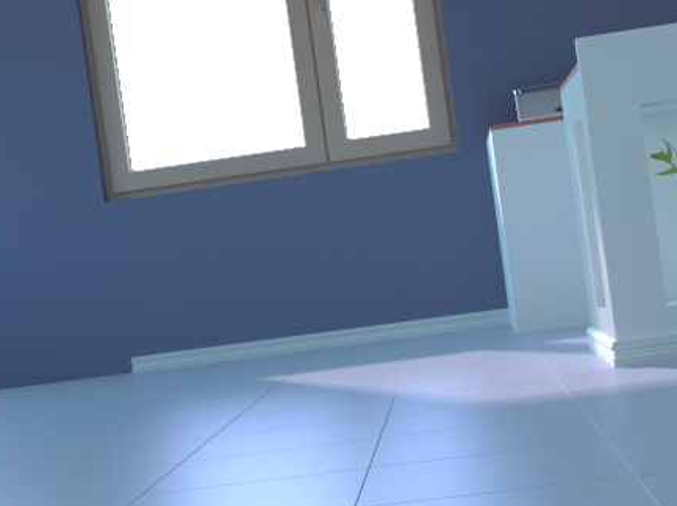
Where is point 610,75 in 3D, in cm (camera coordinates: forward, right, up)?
(337, 65, 43)

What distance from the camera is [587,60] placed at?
3369mm

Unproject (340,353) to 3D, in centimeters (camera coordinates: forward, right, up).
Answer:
(515, 1, -38)

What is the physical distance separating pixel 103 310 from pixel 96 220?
369 mm

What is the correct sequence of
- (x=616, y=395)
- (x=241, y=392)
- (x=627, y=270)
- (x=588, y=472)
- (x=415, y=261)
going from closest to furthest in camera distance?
(x=588, y=472), (x=616, y=395), (x=627, y=270), (x=241, y=392), (x=415, y=261)

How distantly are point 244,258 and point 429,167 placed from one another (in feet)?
2.74

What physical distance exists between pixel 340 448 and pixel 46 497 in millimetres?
542

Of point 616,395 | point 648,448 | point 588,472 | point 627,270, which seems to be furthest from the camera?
point 627,270

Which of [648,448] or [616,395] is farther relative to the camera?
[616,395]

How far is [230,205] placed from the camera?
5664 mm

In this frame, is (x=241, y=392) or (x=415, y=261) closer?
(x=241, y=392)

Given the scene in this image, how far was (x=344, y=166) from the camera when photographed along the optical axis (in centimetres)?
569

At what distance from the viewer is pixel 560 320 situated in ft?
16.3

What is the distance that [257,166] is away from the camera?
18.7 ft

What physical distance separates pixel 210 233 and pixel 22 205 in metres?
0.80

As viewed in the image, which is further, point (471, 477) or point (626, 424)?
point (626, 424)

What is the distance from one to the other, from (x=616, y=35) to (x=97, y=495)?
1743mm

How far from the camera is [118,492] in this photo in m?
2.38

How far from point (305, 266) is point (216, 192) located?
1.55 ft

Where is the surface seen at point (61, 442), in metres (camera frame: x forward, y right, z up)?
(3.33, -0.67, -0.46)

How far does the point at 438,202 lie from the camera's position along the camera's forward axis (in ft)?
18.4

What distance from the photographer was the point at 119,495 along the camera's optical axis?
2.34 metres

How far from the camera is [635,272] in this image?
336 cm
